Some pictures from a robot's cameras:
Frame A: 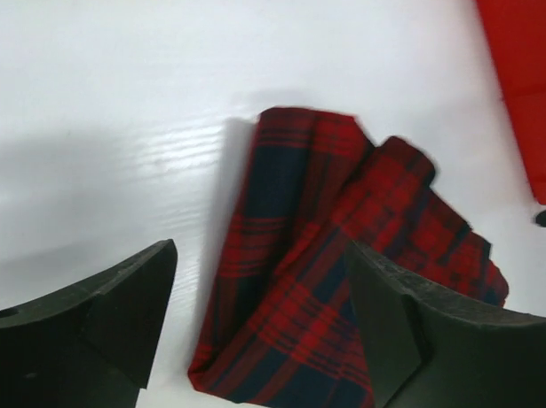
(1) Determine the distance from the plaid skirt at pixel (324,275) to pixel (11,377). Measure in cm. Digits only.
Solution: 17.6
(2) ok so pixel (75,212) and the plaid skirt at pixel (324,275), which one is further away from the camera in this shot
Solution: plaid skirt at pixel (324,275)
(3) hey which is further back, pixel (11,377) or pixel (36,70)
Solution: pixel (36,70)
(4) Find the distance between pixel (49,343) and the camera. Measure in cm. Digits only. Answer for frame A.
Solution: 6.8
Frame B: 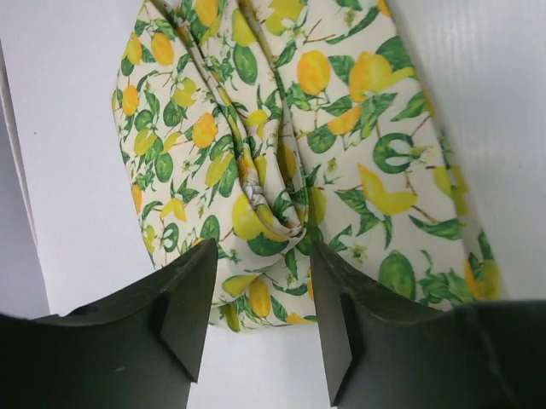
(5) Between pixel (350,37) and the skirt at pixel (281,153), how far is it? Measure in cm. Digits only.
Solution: 6.4
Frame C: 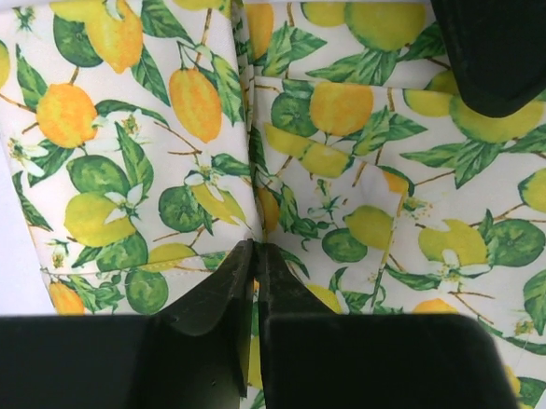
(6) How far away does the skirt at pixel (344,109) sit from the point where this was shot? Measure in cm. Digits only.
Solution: 12.1
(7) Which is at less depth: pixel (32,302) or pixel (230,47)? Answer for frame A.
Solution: pixel (32,302)
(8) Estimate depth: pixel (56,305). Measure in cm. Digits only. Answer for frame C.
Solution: 15.7
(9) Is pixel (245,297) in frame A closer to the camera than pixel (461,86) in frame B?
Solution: No
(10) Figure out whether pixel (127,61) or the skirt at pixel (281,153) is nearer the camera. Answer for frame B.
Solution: skirt at pixel (281,153)
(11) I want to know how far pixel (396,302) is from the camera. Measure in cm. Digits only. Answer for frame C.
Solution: 14.5
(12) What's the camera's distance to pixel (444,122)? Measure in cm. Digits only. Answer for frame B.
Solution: 14.2
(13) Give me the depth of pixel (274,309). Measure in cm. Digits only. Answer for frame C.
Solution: 8.0
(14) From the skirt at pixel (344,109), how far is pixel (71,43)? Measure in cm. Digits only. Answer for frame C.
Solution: 9.4
